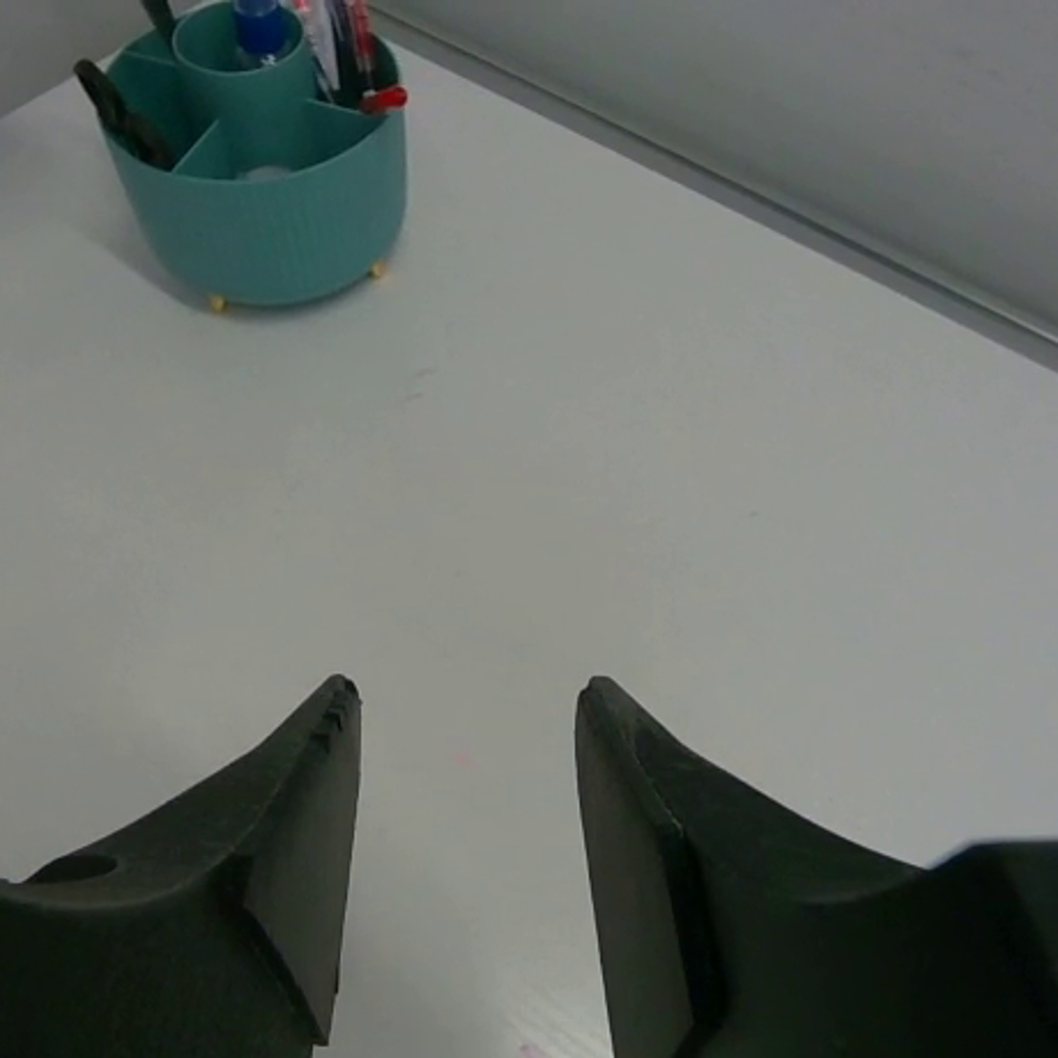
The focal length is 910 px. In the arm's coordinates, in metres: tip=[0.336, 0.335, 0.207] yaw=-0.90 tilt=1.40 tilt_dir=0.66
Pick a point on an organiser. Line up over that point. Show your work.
Organiser: at (277, 208)
Spot straight below the gripper: (470, 935)
Offset right in the picture ≈ -0.087 m
Offset up in the picture ≈ 0.301 m
Picture right, in the arm's axes = (cos(yaw), sin(yaw)) = (cos(-0.90), sin(-0.90)) = (0.622, -0.783)
Picture up, in the arm's axes = (-sin(yaw), cos(yaw)) = (0.783, 0.622)
Move = offset right × picture right + offset up × picture up = -0.087 × (0.622, -0.783) + 0.301 × (0.783, 0.622) = (0.182, 0.255) m
New position = tip + move = (0.336, 0.335) + (0.182, 0.255) = (0.518, 0.590) m
Distance to move = √(0.182² + 0.255²) = 0.313 m
Lined up before moving (within 0.02 m)? 0.313 ≥ 0.02, so no
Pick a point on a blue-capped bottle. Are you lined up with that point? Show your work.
Blue-capped bottle: at (267, 33)
Spot straight below the gripper: (470, 935)
Offset right in the picture ≈ -0.090 m
Offset up in the picture ≈ 0.365 m
Picture right, in the arm's axes = (cos(yaw), sin(yaw)) = (cos(-0.90), sin(-0.90)) = (0.622, -0.783)
Picture up, in the arm's axes = (-sin(yaw), cos(yaw)) = (0.783, 0.622)
Move = offset right × picture right + offset up × picture up = -0.090 × (0.622, -0.783) + 0.365 × (0.783, 0.622) = (0.230, 0.297) m
New position = tip + move = (0.336, 0.335) + (0.230, 0.297) = (0.566, 0.632) m
Distance to move = √(0.230² + 0.297²) = 0.376 m
Lined up (within 0.02 m)? 0.376 ≥ 0.02, so no
